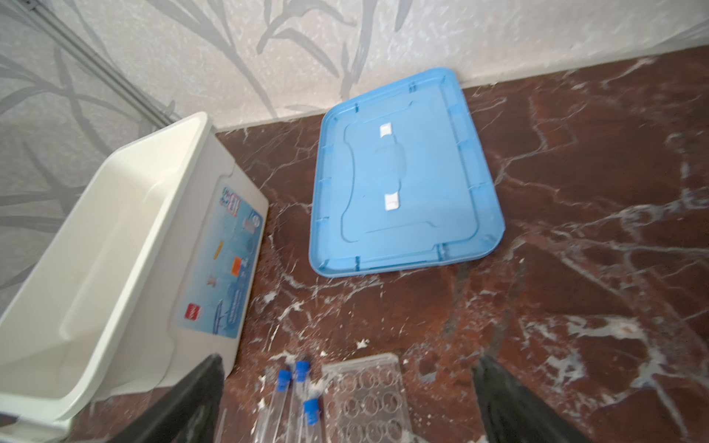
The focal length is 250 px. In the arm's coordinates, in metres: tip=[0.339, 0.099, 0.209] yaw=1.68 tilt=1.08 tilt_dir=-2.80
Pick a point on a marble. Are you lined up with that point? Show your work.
Marble: at (584, 302)
Where the gripper would land if lowered straight down: (421, 383)
Offset right in the picture: about 0.159 m
Offset up in the picture: about 0.058 m
Picture right, in the arm's axes = (cos(yaw), sin(yaw)) = (cos(1.68), sin(1.68)) = (-0.109, 0.994)
Picture up, in the arm's axes = (-sin(yaw), cos(yaw)) = (-0.994, -0.109)
Move = offset right * picture right + offset up * picture up = 0.159 * (-0.109, 0.994) + 0.058 * (-0.994, -0.109) = (-0.075, 0.152) m
Goal = tip + move = (0.339, 0.099) + (-0.075, 0.152) = (0.264, 0.251) m
Length of the move = sqrt((-0.075)^2 + 0.152^2) = 0.169 m
Lined up (within 0.02 m)? 0.169 >= 0.02, so no
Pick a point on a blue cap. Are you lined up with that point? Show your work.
Blue cap: at (284, 375)
Where the gripper would land if lowered straight down: (421, 383)
Offset right in the picture: about -0.161 m
Offset up in the picture: about 0.011 m
Picture right, in the arm's axes = (cos(yaw), sin(yaw)) = (cos(1.68), sin(1.68)) = (-0.109, 0.994)
Picture up, in the arm's axes = (-sin(yaw), cos(yaw)) = (-0.994, -0.109)
Move = offset right * picture right + offset up * picture up = -0.161 * (-0.109, 0.994) + 0.011 * (-0.994, -0.109) = (0.007, -0.161) m
Goal = tip + move = (0.339, 0.099) + (0.007, -0.161) = (0.346, -0.062) m
Length of the move = sqrt(0.007^2 + (-0.161)^2) = 0.161 m
Lined up (within 0.02 m)? 0.161 >= 0.02, so no
